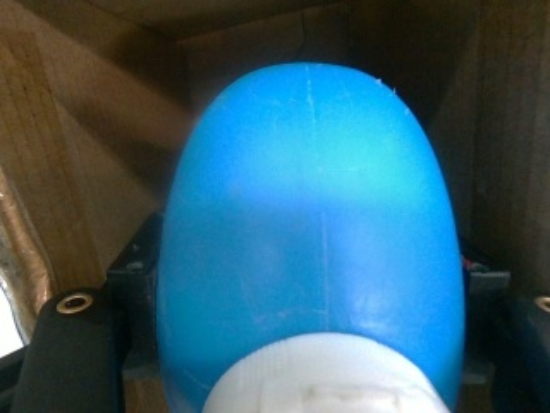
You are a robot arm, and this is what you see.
how far apart point x=91, y=253 and the blue bottle at x=310, y=233
(in metres) Roughly is fine.
Around 0.05 m, point to point.
At what distance from the camera does the blue bottle at x=310, y=233 appear (metres)? Roughly is fine.
Close to 0.07 m.
Point x=189, y=116 or point x=337, y=322, which one's closer?
That's point x=337, y=322.
What's the z-distance of point x=26, y=160 from the camera (metres)? Roughly is fine.
Depth: 0.07 m.
How far off is point x=377, y=274 from whoever took this picture (metres)? Roughly is fine.
Close to 0.07 m.
Along the viewing direction, how far away is point x=91, y=253 (metres)? Roughly is fine.
About 0.07 m from the camera.
